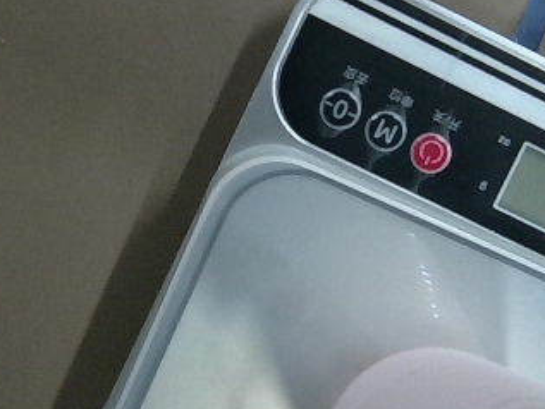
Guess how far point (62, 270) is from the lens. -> 249 mm
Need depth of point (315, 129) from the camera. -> 227 mm
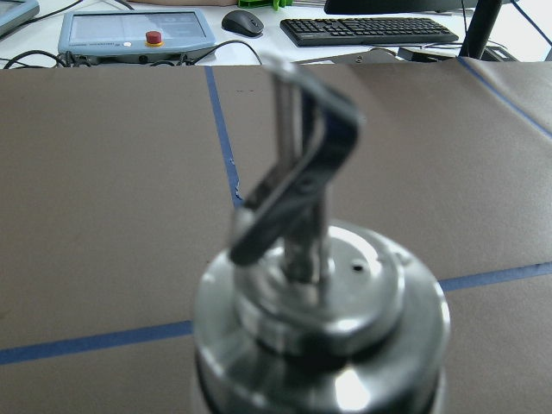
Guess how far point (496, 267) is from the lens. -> 321 mm
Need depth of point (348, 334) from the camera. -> 128 mm
